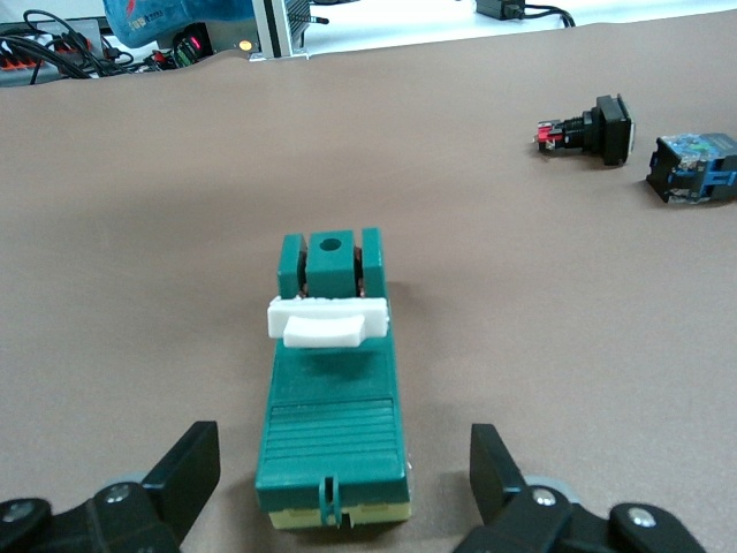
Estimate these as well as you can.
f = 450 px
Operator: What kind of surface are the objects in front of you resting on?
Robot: A plain brownish-grey tabletop
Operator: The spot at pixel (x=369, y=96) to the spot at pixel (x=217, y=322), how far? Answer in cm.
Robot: roughly 33.7 cm
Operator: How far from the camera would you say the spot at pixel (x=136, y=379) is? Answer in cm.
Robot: roughly 19.3 cm
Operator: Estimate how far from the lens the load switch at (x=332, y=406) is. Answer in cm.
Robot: roughly 14.0 cm
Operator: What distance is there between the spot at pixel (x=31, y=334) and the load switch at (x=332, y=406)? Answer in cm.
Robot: roughly 17.7 cm
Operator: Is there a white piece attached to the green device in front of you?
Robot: Yes, there is.
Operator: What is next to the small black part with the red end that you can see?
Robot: A small black and blue block-shaped component is to the right of it.
